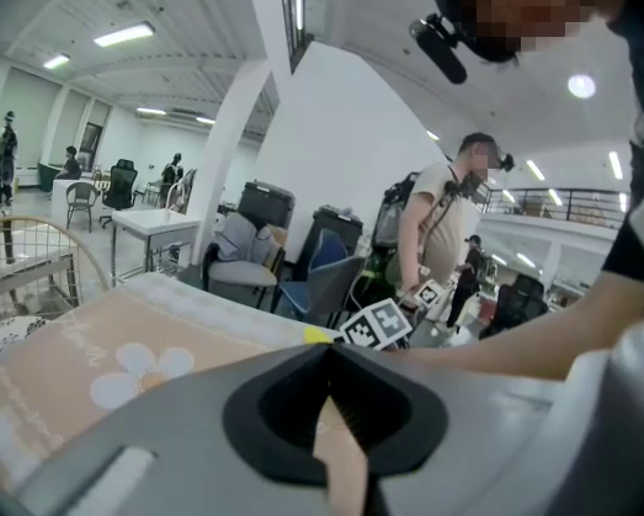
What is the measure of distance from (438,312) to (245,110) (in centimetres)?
382.4

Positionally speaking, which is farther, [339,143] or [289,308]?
[339,143]

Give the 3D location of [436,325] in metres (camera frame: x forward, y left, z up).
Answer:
(2.625, -1.838, -1.106)

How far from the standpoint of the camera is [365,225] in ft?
9.230

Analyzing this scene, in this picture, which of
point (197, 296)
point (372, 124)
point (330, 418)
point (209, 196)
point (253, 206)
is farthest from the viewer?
point (372, 124)

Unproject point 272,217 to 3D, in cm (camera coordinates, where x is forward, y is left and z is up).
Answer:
(188.5, 51.8, 42.7)

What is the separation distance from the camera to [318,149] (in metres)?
2.455

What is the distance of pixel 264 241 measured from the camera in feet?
4.472

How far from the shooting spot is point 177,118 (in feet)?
11.669

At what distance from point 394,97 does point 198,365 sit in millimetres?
3714

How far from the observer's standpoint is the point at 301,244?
9.187ft

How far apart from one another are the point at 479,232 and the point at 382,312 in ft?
20.768

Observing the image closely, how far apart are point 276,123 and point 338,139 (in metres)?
0.946

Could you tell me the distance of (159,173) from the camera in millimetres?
4066

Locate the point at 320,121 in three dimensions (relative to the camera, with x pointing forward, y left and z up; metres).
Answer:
(2.344, 0.020, 2.012)

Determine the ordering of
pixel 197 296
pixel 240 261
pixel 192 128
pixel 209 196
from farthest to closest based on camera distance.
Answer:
1. pixel 192 128
2. pixel 209 196
3. pixel 240 261
4. pixel 197 296

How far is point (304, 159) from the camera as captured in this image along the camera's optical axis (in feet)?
8.135

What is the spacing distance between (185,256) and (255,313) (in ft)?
5.933

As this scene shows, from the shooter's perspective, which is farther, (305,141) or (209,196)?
(305,141)

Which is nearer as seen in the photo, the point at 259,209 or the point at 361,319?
the point at 361,319

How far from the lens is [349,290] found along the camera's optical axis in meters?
1.034

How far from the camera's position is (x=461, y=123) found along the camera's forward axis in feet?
15.637

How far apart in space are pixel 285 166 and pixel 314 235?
1253mm
